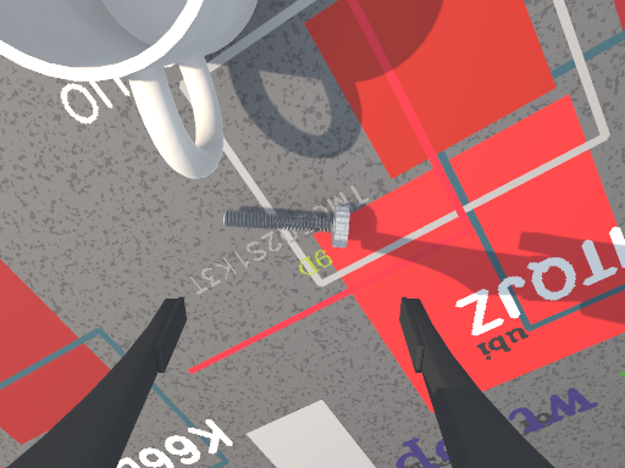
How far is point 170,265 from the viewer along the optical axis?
0.228m

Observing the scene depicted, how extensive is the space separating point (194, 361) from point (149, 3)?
0.177m

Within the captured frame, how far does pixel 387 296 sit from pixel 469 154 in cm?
8.1

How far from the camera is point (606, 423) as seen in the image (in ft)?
0.879

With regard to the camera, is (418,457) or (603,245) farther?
(418,457)

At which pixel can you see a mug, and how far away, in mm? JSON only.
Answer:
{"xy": [123, 35], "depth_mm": 172}

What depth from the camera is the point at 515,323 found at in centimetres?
24.0

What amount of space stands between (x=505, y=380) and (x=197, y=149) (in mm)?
215

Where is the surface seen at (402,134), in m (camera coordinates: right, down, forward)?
(0.039, -0.043, 0.199)

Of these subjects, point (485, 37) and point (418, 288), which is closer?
point (485, 37)

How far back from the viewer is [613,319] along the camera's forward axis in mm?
238

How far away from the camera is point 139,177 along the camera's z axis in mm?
209

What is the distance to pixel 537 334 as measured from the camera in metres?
0.242

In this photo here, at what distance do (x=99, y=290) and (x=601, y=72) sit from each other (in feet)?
0.826

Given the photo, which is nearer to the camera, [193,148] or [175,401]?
[193,148]

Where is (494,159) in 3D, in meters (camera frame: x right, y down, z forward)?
(0.081, -0.033, 0.203)

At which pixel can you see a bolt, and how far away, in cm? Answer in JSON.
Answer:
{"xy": [265, 221], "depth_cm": 20.3}

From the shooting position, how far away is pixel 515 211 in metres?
0.214

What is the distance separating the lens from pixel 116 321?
242mm
